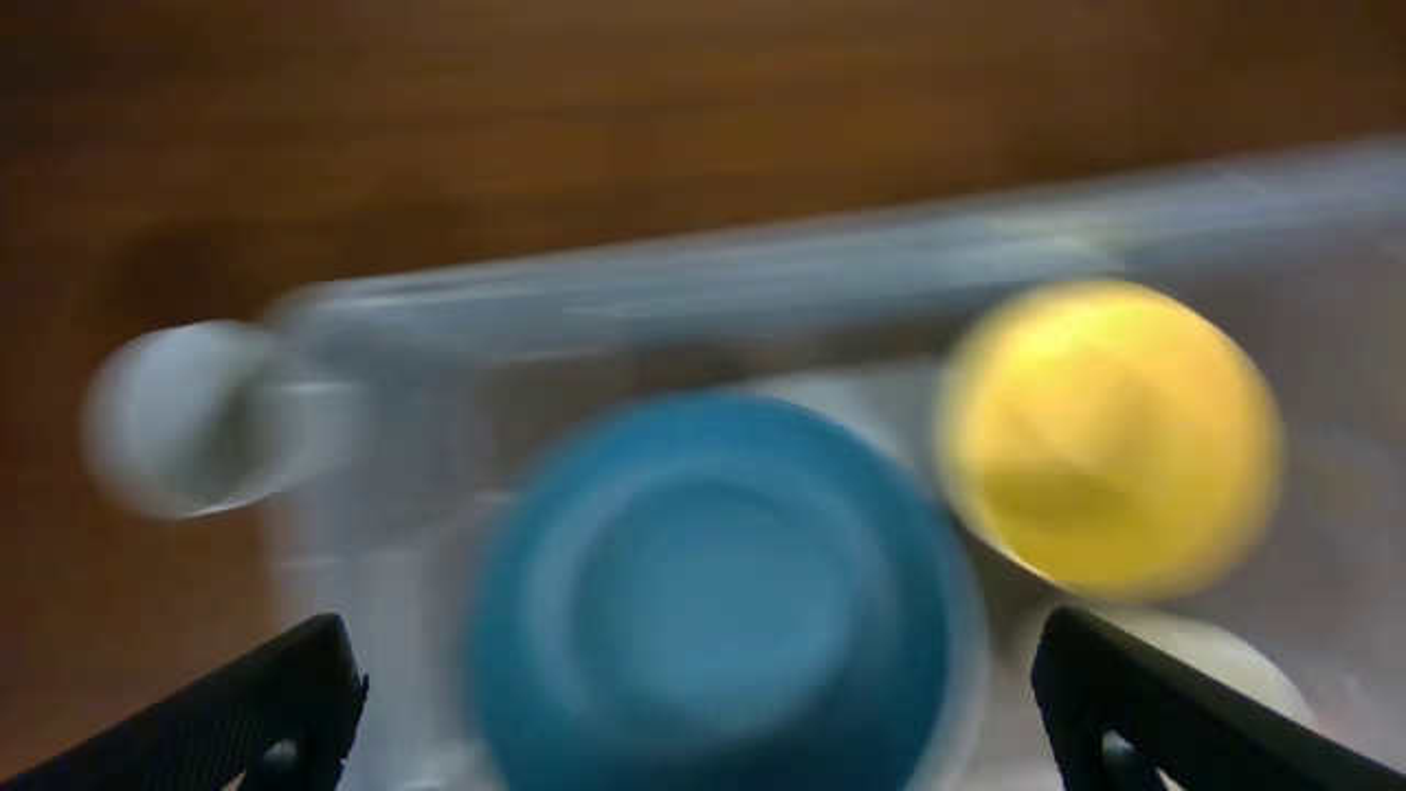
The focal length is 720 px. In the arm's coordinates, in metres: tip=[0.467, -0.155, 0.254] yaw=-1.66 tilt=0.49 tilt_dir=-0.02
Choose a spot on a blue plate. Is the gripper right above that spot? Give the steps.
Blue plate: pixel (730, 607)
Where the gripper would land: (722, 489)
Error right in the image ≈ 0.004 m
Error up in the image ≈ -0.055 m
Image right, in the arm's axes = (cos(yaw), sin(yaw)) = (cos(-1.66), sin(-1.66)) = (-0.089, -0.996)
Image up, in the arm's axes = (-sin(yaw), cos(yaw)) = (0.996, -0.089)
Move = error right · image right + error up · image up = 0.004 · (-0.089, -0.996) + (-0.055) · (0.996, -0.089) = (-0.055, 0.001) m
Goal = tip + move = (0.467, -0.155) + (-0.055, 0.001) = (0.412, -0.154) m
Length of the move = √((-0.055)² + 0.001²) = 0.055 m
Lined up (within 0.02 m)? 0.055 ≥ 0.02, so no
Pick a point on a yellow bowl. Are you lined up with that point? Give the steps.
Yellow bowl: pixel (1106, 427)
Where the gripper would land: (722, 489)
Error right in the image ≈ 0.173 m
Error up in the image ≈ 0.030 m
Image right, in the arm's axes = (cos(yaw), sin(yaw)) = (cos(-1.66), sin(-1.66)) = (-0.089, -0.996)
Image up, in the arm's axes = (-sin(yaw), cos(yaw)) = (0.996, -0.089)
Move = error right · image right + error up · image up = 0.173 · (-0.089, -0.996) + 0.030 · (0.996, -0.089) = (0.014, -0.175) m
Goal = tip + move = (0.467, -0.155) + (0.014, -0.175) = (0.481, -0.330) m
Length of the move = √(0.014² + (-0.175)²) = 0.176 m
Lined up (within 0.02 m)? 0.176 ≥ 0.02, so no
